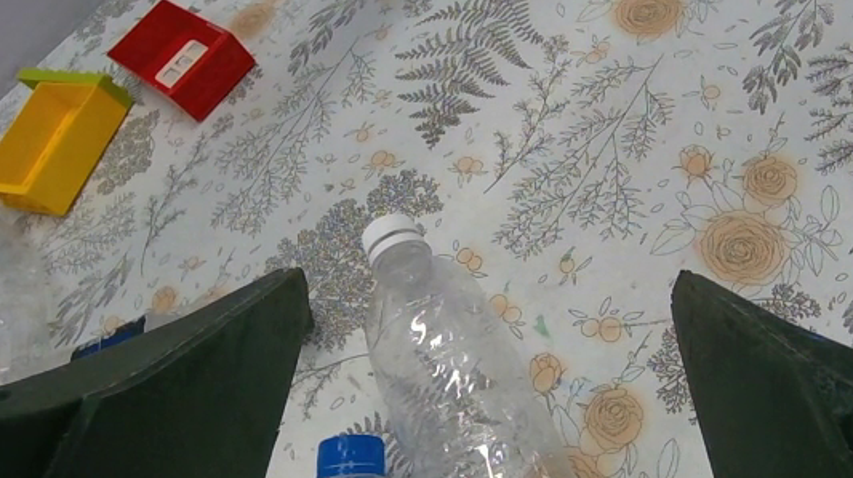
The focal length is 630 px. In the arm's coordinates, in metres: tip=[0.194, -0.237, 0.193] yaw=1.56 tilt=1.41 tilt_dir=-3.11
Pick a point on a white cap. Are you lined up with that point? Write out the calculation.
White cap: pixel (392, 237)
Going straight down, the gripper lands at: (584, 429)
Offset right in the image ≈ -0.085 m
Offset up in the image ≈ 0.087 m
Image right, in the arm's axes = (cos(yaw), sin(yaw)) = (cos(1.56), sin(1.56)) = (0.011, 1.000)
Image up, in the arm's axes = (-sin(yaw), cos(yaw)) = (-1.000, 0.011)
Move = offset right × image right + offset up × image up = -0.085 × (0.011, 1.000) + 0.087 × (-1.000, 0.011) = (-0.088, -0.084) m
New position = tip + move = (0.194, -0.237) + (-0.088, -0.084) = (0.106, -0.321) m
Length of the move = √((-0.088)² + (-0.084)²) = 0.122 m
Lined up (within 0.02 m)? 0.122 ≥ 0.02, so no
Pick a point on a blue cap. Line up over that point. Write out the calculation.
Blue cap: pixel (351, 459)
Going straight down, the gripper lands at: (584, 429)
Offset right in the image ≈ -0.097 m
Offset up in the image ≈ -0.017 m
Image right, in the arm's axes = (cos(yaw), sin(yaw)) = (cos(1.56), sin(1.56)) = (0.011, 1.000)
Image up, in the arm's axes = (-sin(yaw), cos(yaw)) = (-1.000, 0.011)
Move = offset right × image right + offset up × image up = -0.097 × (0.011, 1.000) + (-0.017) × (-1.000, 0.011) = (0.016, -0.097) m
New position = tip + move = (0.194, -0.237) + (0.016, -0.097) = (0.210, -0.334) m
Length of the move = √(0.016² + (-0.097)²) = 0.098 m
Already lined up (within 0.02 m)? 0.098 ≥ 0.02, so no
